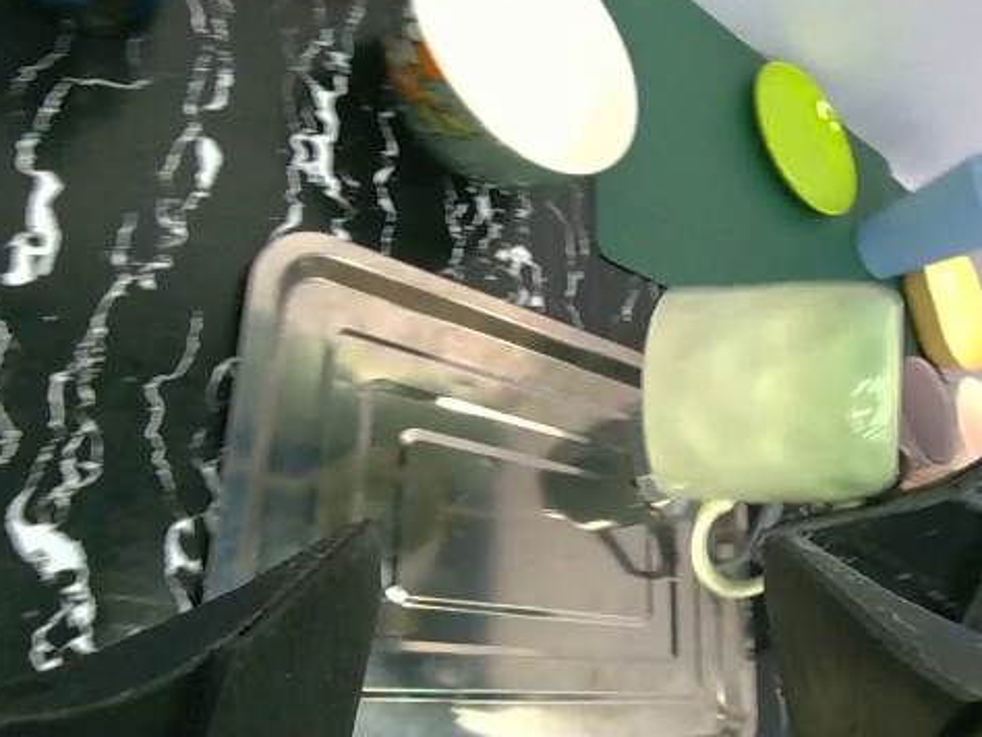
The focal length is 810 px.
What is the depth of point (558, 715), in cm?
43.2
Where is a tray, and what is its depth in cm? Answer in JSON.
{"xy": [440, 564], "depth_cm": 40.6}
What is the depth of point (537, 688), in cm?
42.8
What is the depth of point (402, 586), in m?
0.389
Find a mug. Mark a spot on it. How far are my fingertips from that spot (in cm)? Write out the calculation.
Where the fingertips would meet: at (576, 551), depth ≈ 14.9 cm
Mug: at (771, 388), depth ≈ 28.9 cm
Ahead = object depth - fingertip depth = 28.9 - 14.9 = 14.0 cm
Right of the fingertips ≈ 6.8 cm
Down from the fingertips ≈ -4.0 cm
Straight-line distance = sqrt(ahead^2 + right^2 + down^2) = sqrt(14.0^2 + 6.8^2 + (-4.0)^2) = 16.1 cm
